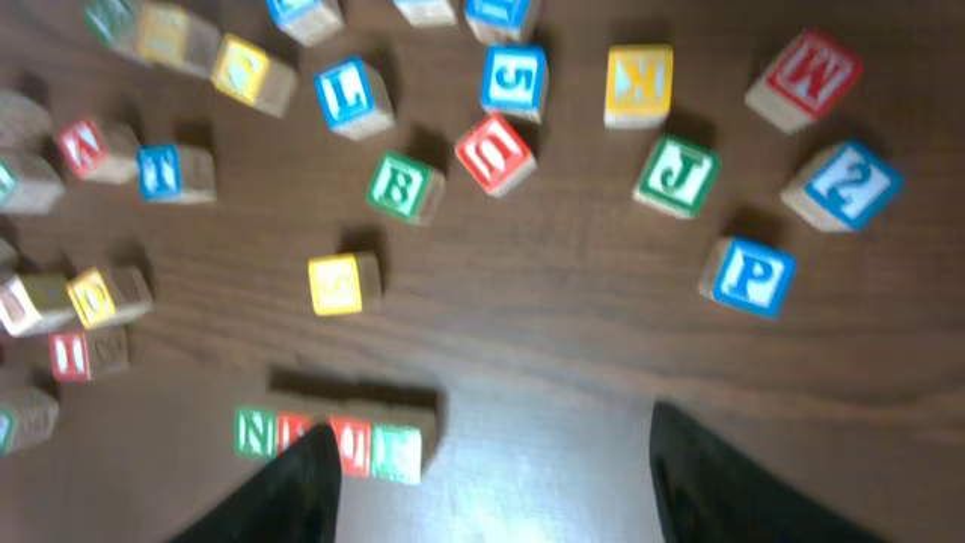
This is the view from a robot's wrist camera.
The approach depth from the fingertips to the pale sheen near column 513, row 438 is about 15.2 centimetres.
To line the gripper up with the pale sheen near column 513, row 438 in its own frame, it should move 2.0 centimetres right and 14.2 centimetres down.
